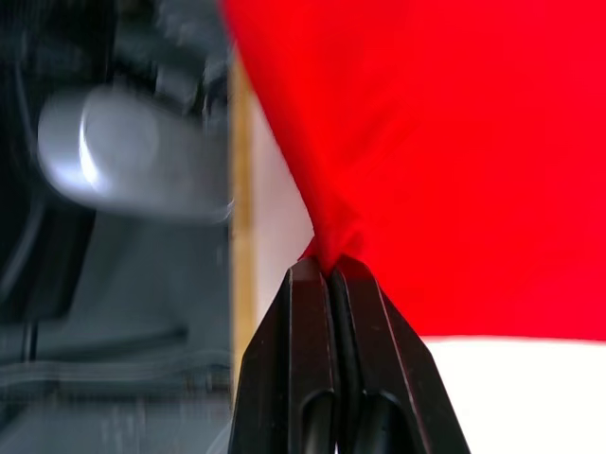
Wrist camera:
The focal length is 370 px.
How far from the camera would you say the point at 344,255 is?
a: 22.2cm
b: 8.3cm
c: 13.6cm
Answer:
b: 8.3cm
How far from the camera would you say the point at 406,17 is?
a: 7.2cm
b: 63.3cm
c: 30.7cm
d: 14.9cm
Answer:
d: 14.9cm
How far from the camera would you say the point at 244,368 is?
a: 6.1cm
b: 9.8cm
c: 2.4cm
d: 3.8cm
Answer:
a: 6.1cm
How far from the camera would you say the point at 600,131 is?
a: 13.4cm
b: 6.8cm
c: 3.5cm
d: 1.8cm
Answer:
a: 13.4cm
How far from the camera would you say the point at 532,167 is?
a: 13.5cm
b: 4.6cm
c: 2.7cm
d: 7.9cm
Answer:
a: 13.5cm
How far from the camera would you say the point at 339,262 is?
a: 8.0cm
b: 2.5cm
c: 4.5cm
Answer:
a: 8.0cm
